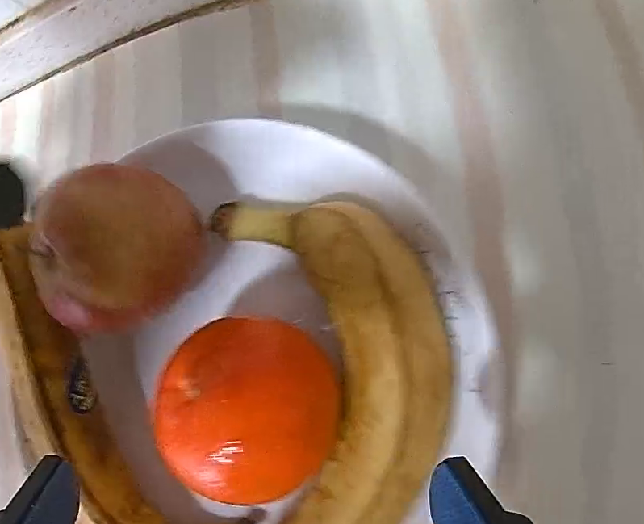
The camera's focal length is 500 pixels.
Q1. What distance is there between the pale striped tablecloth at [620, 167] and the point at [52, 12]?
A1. Straight line: 11.0 in.

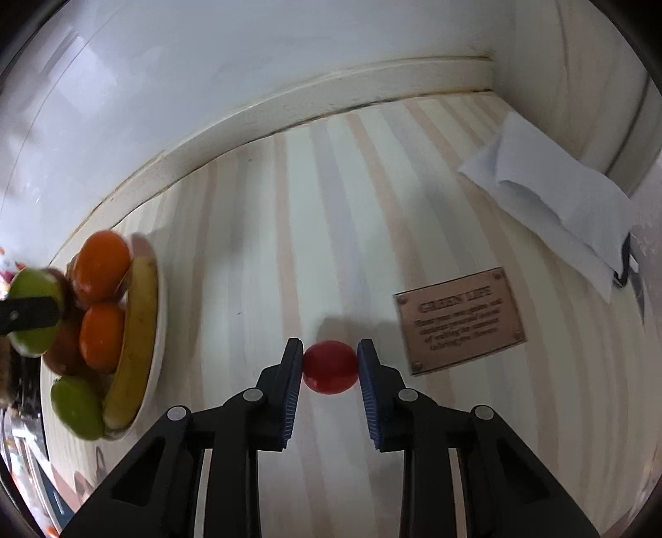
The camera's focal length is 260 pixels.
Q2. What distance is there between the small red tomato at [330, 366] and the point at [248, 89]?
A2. Straight line: 10.4 in.

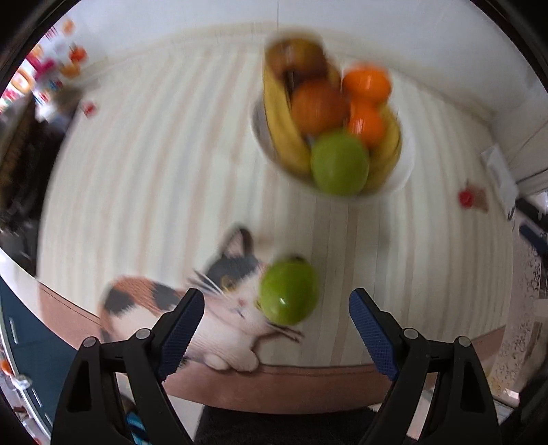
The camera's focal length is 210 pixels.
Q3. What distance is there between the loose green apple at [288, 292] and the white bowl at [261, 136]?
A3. Straight line: 6.2 in.

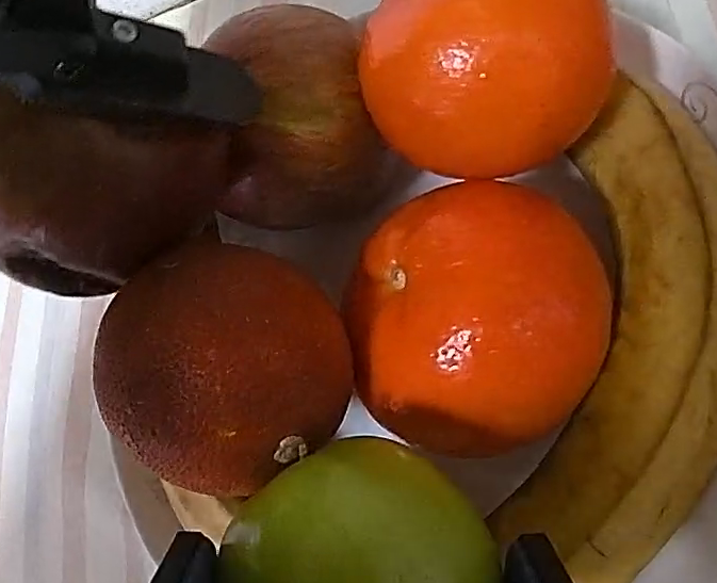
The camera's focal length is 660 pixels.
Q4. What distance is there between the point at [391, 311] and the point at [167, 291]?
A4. Straight line: 1.8 in.

